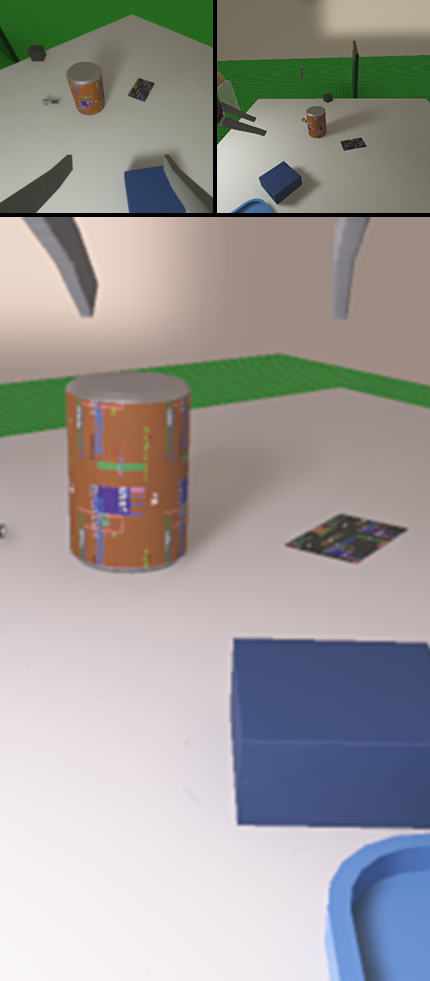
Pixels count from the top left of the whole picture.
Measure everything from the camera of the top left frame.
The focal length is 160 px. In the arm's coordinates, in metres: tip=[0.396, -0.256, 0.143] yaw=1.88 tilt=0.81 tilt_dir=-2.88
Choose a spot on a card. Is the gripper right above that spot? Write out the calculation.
Card: pixel (141, 89)
Where the gripper would land, going straight down: (119, 200)
Offset right in the image ≈ 0.054 m
Offset up in the image ≈ 0.289 m
Image right, in the arm's axes = (cos(yaw), sin(yaw)) = (cos(1.88), sin(1.88)) = (-0.304, 0.953)
Image up, in the arm's axes = (-sin(yaw), cos(yaw)) = (-0.953, -0.304)
Move = offset right × image right + offset up × image up = 0.054 × (-0.304, 0.953) + 0.289 × (-0.953, -0.304) = (-0.292, -0.036) m
New position = tip + move = (0.396, -0.256) + (-0.292, -0.036) = (0.104, -0.292) m
Length of the move = √((-0.292)² + (-0.036)²) = 0.294 m
Lined up (within 0.02 m)? 0.294 ≥ 0.02, so no
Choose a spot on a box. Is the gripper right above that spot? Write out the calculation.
Box: pixel (152, 199)
Where the gripper would land, going straight down: (119, 200)
Offset right in the image ≈ 0.053 m
Offset up in the image ≈ -0.003 m
Image right, in the arm's axes = (cos(yaw), sin(yaw)) = (cos(1.88), sin(1.88)) = (-0.304, 0.953)
Image up, in the arm's axes = (-sin(yaw), cos(yaw)) = (-0.953, -0.304)
Move = offset right × image right + offset up × image up = 0.053 × (-0.304, 0.953) + (-0.003) × (-0.953, -0.304) = (-0.013, 0.051) m
New position = tip + move = (0.396, -0.256) + (-0.013, 0.051) = (0.383, -0.205) m
Length of the move = √((-0.013)² + 0.051²) = 0.053 m
Lined up (within 0.02 m)? 0.053 ≥ 0.02, so no
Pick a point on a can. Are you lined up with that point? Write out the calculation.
Can: pixel (87, 87)
Where the gripper would land, going straight down: (119, 200)
Offset right in the image ≈ -0.073 m
Offset up in the image ≈ 0.190 m
Image right, in the arm's axes = (cos(yaw), sin(yaw)) = (cos(1.88), sin(1.88)) = (-0.304, 0.953)
Image up, in the arm's axes = (-sin(yaw), cos(yaw)) = (-0.953, -0.304)
Move = offset right × image right + offset up × image up = -0.073 × (-0.304, 0.953) + 0.190 × (-0.953, -0.304) = (-0.159, -0.127) m
New position = tip + move = (0.396, -0.256) + (-0.159, -0.127) = (0.237, -0.383) m
Length of the move = √((-0.159)² + (-0.127)²) = 0.203 m
Lined up (within 0.02 m)? 0.203 ≥ 0.02, so no
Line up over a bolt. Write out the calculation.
Bolt: pixel (49, 101)
Where the gripper would land, going straight down: (119, 200)
Offset right in the image ≈ -0.186 m
Offset up in the image ≈ 0.223 m
Image right, in the arm's axes = (cos(yaw), sin(yaw)) = (cos(1.88), sin(1.88)) = (-0.304, 0.953)
Image up, in the arm's axes = (-sin(yaw), cos(yaw)) = (-0.953, -0.304)
Move = offset right × image right + offset up × image up = -0.186 × (-0.304, 0.953) + 0.223 × (-0.953, -0.304) = (-0.156, -0.245) m
New position = tip + move = (0.396, -0.256) + (-0.156, -0.245) = (0.240, -0.501) m
Length of the move = √((-0.156)² + (-0.245)²) = 0.290 m
Lined up before the move (within 0.02 m)? 0.290 ≥ 0.02, so no
